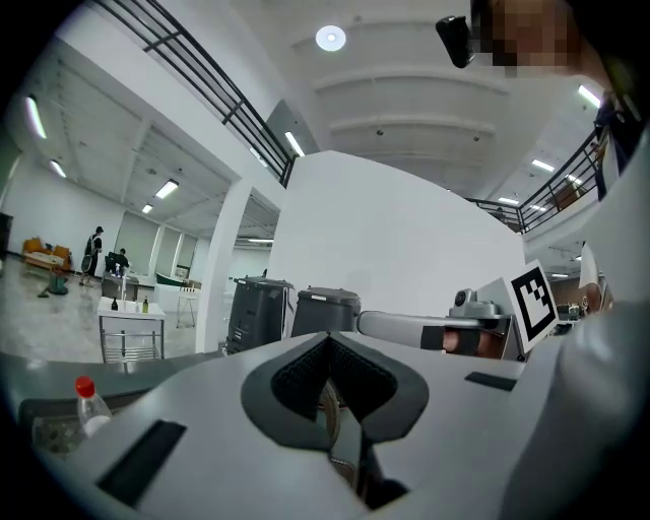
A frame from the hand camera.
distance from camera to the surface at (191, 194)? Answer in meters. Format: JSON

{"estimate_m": 2.493}

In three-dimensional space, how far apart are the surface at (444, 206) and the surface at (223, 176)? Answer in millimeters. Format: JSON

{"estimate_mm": 3294}

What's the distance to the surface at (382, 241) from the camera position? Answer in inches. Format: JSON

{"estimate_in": 74.9}

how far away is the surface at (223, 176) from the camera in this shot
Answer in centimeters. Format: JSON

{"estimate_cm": 198.9}

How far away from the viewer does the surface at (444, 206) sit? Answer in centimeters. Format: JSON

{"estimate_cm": 172.4}

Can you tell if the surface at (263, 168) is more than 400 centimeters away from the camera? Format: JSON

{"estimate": false}

